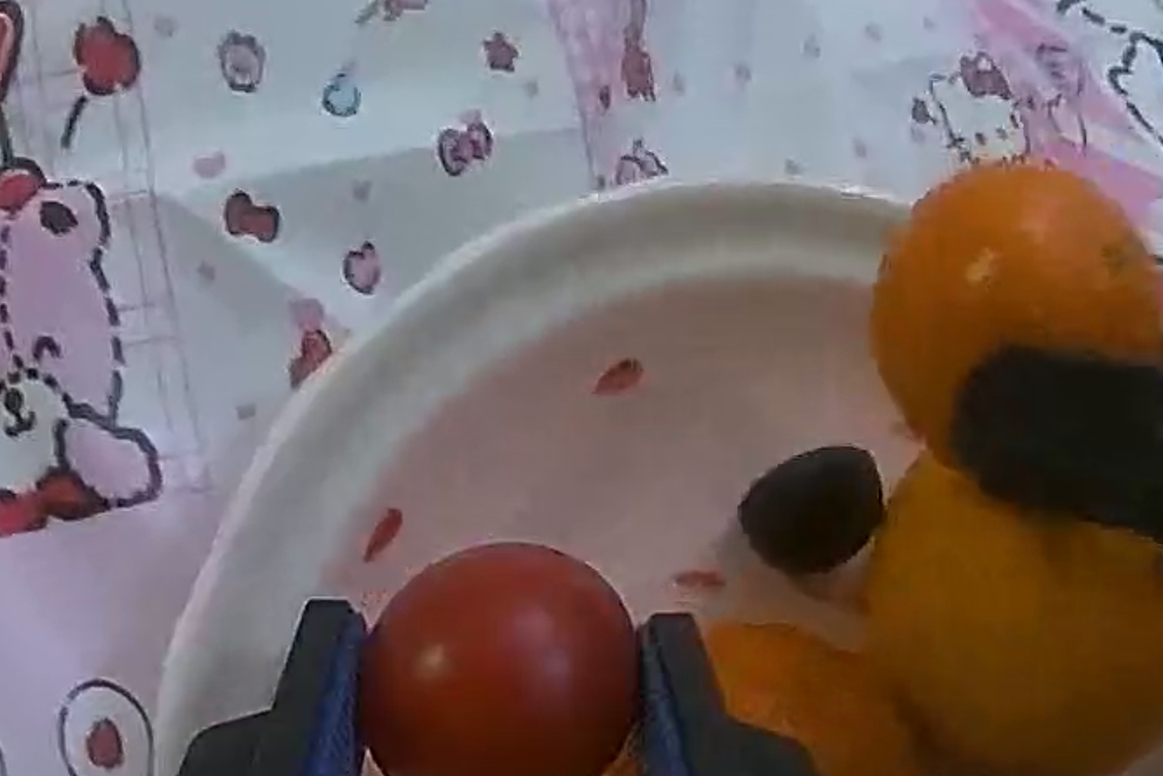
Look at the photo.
To slide the red tomato at column 499, row 679 until it touches the small dark fruit at column 808, row 511, which way, right or left, must the red tomato at column 499, row 679 be pushed as seen in the image?
Answer:
right
Which direction word would guide someone correctly about where the red tomato at column 499, row 679 is relative to the small dark fruit at column 808, row 511, right or left?
Answer:
left
Someone sees this photo directly on a screen. Which half, left or right, should they look at to find the part of the white plate at column 292, row 504?
Answer:
left
Which side, right or left, should the arm veer to avoid clipping the white plate at column 292, row 504?
Answer:
right
